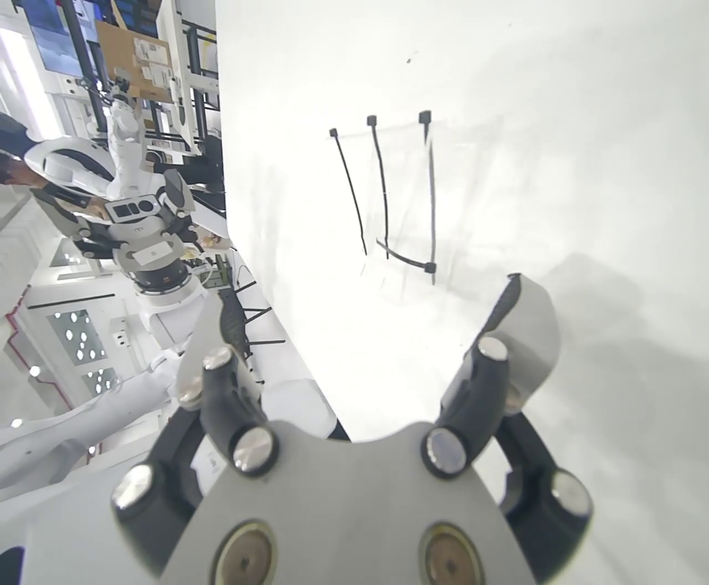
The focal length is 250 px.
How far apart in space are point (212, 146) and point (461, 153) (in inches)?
112.63

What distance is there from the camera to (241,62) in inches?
14.56

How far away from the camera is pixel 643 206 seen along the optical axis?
0.278ft

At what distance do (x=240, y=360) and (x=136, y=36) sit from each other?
214.2 cm

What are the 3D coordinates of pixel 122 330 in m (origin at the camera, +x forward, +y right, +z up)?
(4.289, -4.273, -0.945)

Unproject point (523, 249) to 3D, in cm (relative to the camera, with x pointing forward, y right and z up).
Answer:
(11.6, 7.3, 1.3)

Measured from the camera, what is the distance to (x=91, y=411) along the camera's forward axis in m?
0.515

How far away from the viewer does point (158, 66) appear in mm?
1384

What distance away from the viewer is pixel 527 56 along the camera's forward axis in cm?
10.2

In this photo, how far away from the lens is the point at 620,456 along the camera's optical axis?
101 mm

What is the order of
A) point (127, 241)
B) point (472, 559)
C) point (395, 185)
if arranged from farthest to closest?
1. point (127, 241)
2. point (395, 185)
3. point (472, 559)

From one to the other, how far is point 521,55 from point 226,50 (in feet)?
1.700

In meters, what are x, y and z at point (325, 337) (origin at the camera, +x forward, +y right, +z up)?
(0.307, -0.054, -0.076)

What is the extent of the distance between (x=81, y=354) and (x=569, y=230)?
6422 millimetres

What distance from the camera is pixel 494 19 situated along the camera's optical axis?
4.26 inches

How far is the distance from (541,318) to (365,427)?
0.798 feet

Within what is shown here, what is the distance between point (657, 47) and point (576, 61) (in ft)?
0.071

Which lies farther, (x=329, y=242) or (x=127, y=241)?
(x=127, y=241)

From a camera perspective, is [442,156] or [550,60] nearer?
[550,60]

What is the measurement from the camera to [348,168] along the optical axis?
0.212 meters

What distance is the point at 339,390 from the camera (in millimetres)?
302

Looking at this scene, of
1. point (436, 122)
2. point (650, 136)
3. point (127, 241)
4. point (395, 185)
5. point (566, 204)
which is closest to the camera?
point (650, 136)

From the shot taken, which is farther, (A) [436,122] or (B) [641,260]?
(A) [436,122]
